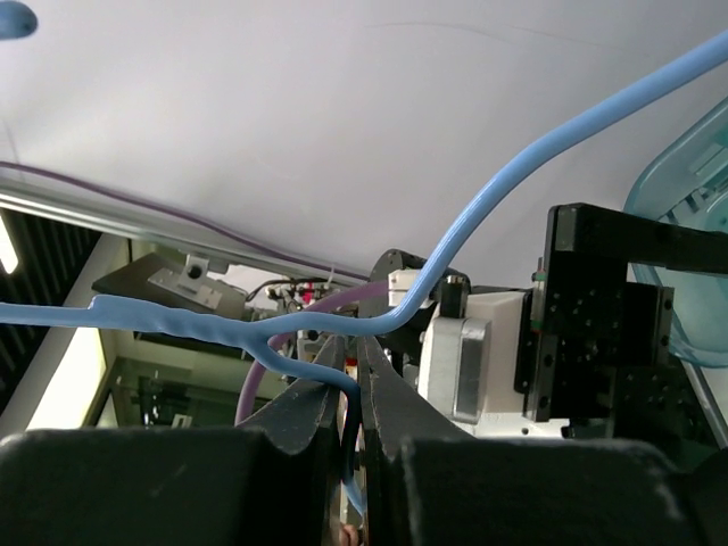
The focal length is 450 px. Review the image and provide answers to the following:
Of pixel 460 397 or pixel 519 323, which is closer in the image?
pixel 460 397

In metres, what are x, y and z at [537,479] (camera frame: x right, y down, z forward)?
(0.012, 0.015, 0.032)

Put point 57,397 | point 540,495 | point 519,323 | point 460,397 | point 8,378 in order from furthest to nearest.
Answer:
point 57,397
point 8,378
point 519,323
point 460,397
point 540,495

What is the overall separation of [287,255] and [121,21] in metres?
0.40

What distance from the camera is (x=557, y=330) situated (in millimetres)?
204

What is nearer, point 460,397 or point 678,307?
point 460,397

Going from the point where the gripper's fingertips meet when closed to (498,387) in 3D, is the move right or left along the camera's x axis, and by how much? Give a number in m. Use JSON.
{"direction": "right", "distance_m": 0.064}

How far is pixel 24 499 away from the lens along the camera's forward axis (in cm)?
3.1

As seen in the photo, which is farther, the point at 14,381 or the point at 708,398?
the point at 14,381

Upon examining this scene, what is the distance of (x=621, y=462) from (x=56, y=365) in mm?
4289

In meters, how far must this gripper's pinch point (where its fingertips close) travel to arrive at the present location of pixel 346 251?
0.60

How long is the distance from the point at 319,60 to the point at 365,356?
0.45 metres

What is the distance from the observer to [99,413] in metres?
4.21

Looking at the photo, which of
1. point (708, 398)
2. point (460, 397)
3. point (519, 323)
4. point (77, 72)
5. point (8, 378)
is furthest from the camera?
point (8, 378)

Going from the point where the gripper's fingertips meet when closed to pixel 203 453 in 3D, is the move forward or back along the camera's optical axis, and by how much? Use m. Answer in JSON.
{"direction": "back", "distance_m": 0.116}

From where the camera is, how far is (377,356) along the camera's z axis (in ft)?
0.38

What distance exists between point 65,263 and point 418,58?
3683mm

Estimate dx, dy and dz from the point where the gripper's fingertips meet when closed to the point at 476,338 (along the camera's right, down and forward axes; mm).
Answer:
(49, 5, 32)

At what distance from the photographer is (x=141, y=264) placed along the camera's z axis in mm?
733

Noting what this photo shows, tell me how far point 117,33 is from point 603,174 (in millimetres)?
610

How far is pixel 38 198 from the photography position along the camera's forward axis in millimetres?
661

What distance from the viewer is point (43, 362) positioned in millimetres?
3474

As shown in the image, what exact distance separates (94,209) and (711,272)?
0.76 metres

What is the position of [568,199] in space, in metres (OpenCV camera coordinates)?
(0.290, -0.110, 0.629)

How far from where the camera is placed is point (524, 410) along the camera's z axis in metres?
0.21

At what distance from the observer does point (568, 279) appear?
205 millimetres

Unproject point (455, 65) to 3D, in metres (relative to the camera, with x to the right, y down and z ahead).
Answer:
(0.099, -0.228, 0.477)
